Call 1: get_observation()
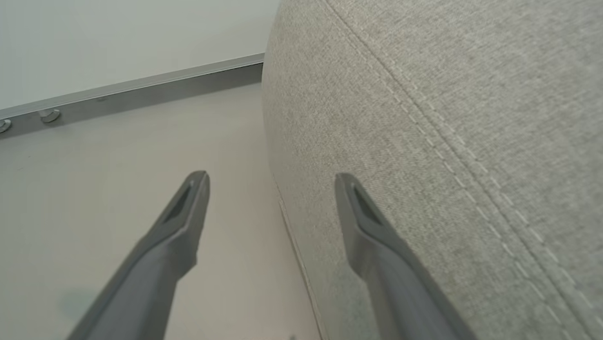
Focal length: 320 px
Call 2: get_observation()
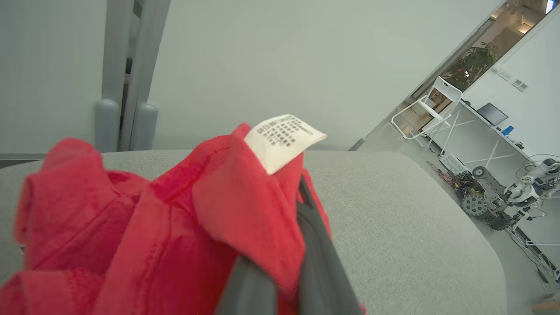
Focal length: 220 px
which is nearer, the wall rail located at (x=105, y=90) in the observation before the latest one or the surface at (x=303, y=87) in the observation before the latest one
The surface at (x=303, y=87) in the observation before the latest one is nearer the lens.
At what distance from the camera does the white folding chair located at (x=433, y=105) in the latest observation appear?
The white folding chair located at (x=433, y=105) in the latest observation sits about 278.6 cm away.
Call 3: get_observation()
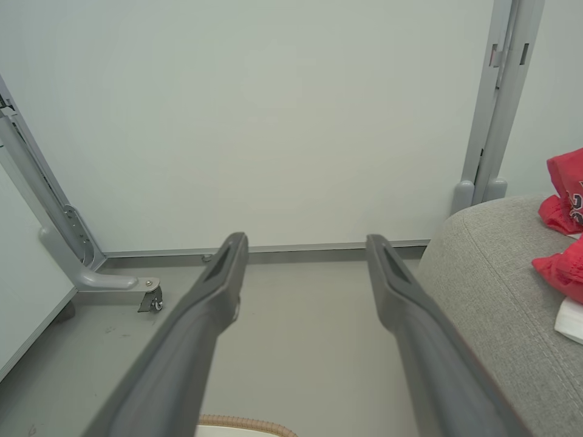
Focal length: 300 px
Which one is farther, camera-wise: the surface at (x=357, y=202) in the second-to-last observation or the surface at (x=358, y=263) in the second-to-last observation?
The surface at (x=357, y=202) in the second-to-last observation is further away.
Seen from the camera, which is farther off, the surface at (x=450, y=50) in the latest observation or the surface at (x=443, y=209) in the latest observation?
It's the surface at (x=443, y=209) in the latest observation.
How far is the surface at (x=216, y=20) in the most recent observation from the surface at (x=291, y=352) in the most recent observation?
Approximately 64.9 cm.
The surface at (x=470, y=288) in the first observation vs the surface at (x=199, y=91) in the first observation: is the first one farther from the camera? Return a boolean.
False
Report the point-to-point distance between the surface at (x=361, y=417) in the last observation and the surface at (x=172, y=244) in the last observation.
Roughly 60.9 cm in a straight line.
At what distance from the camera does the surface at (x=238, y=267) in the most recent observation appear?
The camera is 9.7 cm from the surface at (x=238, y=267) in the most recent observation.
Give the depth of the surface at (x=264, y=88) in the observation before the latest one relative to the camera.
The camera is 56.0 cm from the surface at (x=264, y=88) in the observation before the latest one.
